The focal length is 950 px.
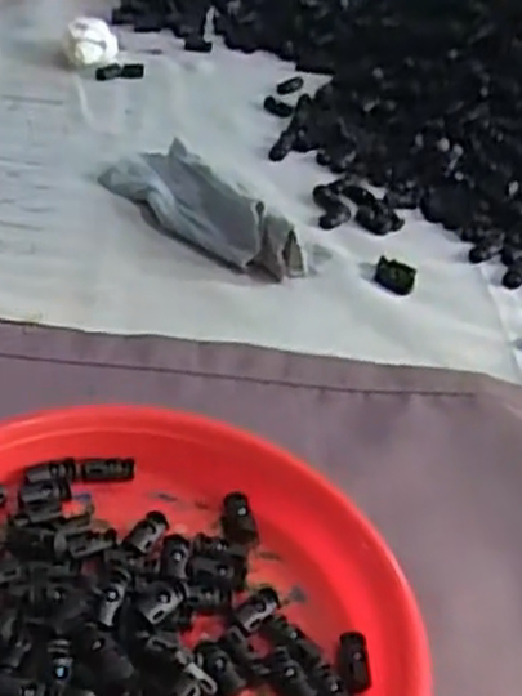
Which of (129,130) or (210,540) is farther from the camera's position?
(129,130)

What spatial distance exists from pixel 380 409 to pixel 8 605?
25.5 centimetres

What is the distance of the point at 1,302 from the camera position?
0.594 metres

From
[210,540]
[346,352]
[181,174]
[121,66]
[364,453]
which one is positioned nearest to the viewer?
[210,540]

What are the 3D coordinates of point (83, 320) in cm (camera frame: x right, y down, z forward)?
(-11.1, -1.7, 59.2)

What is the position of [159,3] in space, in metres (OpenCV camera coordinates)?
(-0.109, -0.356, 1.033)

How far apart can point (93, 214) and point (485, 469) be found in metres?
0.341

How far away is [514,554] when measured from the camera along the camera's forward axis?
48.2 cm

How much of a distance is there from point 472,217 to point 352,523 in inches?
14.69

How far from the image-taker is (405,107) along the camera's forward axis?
84.9cm

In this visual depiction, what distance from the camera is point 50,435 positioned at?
1.573ft

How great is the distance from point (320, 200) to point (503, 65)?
0.732 feet

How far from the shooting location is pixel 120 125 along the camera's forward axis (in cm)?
80.0

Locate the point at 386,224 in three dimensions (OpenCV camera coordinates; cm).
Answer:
(9.2, -9.0, 74.2)

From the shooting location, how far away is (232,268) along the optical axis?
66.3cm

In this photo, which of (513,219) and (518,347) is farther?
(513,219)

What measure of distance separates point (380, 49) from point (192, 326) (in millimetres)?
435

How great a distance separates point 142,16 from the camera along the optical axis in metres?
1.025

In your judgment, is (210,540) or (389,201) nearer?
(210,540)

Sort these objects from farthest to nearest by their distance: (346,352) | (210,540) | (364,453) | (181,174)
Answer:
(181,174) → (346,352) → (364,453) → (210,540)

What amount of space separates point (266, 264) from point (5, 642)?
0.343m

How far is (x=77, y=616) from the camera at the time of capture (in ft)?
1.289

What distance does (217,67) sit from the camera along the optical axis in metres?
0.946
